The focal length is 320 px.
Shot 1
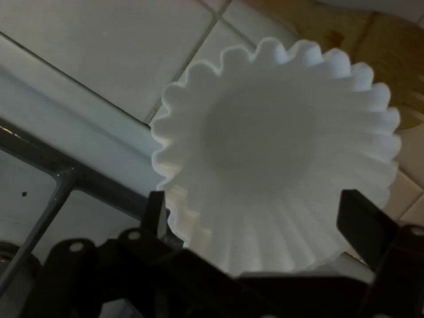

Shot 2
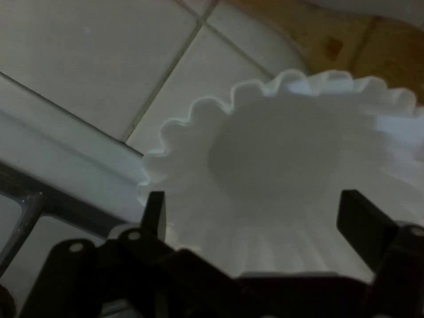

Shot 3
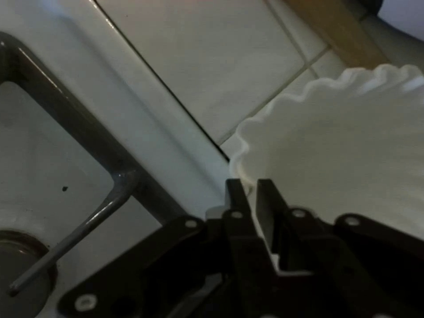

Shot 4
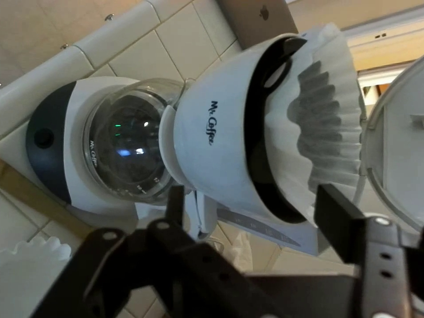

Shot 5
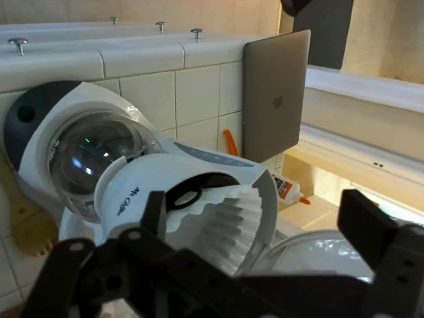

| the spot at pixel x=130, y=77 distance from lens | 546 mm |
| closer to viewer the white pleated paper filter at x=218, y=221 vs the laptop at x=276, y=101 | The white pleated paper filter |
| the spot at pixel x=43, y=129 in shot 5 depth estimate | 427 mm |
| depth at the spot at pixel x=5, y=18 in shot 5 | 1097 mm |
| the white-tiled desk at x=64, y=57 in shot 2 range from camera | 164 mm |
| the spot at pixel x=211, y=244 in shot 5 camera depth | 372 mm |
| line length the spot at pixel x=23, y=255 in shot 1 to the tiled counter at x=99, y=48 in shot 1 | 142 mm |
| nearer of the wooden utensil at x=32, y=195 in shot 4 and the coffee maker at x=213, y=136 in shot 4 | The coffee maker |
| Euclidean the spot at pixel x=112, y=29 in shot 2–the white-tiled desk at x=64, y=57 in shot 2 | 29 mm |
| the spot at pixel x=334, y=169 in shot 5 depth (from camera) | 1800 mm |
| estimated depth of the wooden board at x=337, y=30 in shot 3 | 211 mm |
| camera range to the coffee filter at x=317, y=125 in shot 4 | 308 mm |
